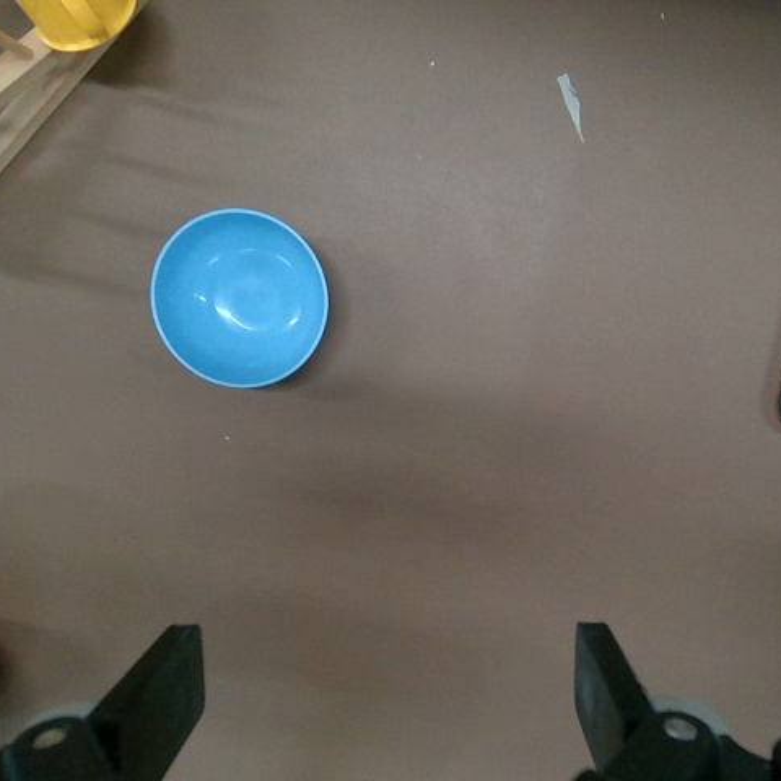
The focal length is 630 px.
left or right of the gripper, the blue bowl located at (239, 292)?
Going by the photo, left.
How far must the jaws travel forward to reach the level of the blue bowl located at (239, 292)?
Roughly 361 mm ahead of the tips.
